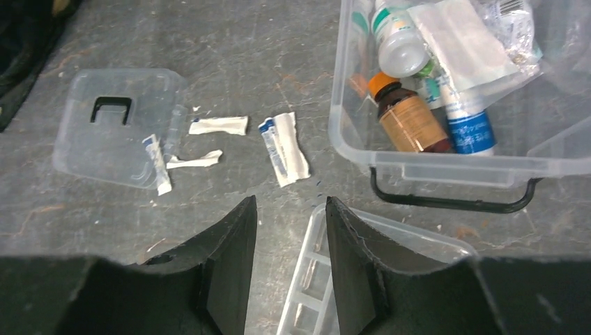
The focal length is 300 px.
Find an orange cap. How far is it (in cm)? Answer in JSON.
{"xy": [382, 79], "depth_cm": 29.3}
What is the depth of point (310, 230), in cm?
32.9
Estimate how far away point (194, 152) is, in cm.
40.2
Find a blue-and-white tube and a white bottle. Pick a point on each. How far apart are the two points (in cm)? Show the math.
Blue-and-white tube: at (472, 135), depth ≈ 25.9 cm
White bottle: at (403, 56), depth ≈ 27.1 cm
Offset in the image plane ≈ 9.2 cm
Depth offset = 27.1 - 25.9 = 1.2 cm
Distance = √(offset in the image plane² + depth offset²) = √(9.2² + 1.2²) = 9.3 cm
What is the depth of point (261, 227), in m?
0.351
